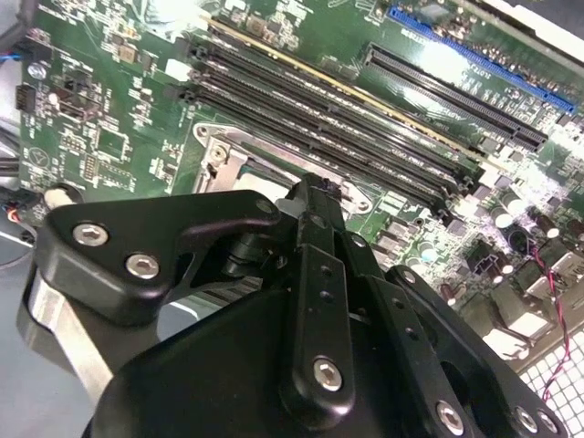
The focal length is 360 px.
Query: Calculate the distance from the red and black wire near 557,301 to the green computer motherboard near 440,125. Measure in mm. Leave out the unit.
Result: 101
